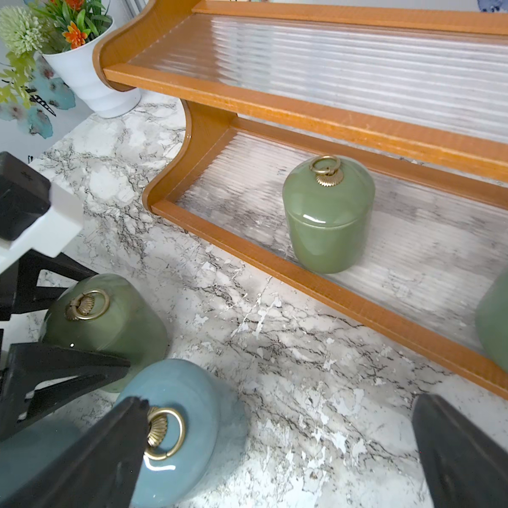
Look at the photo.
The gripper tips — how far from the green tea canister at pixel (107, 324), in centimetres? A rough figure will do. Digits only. 17
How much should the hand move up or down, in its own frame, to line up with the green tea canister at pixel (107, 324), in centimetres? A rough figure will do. down 5
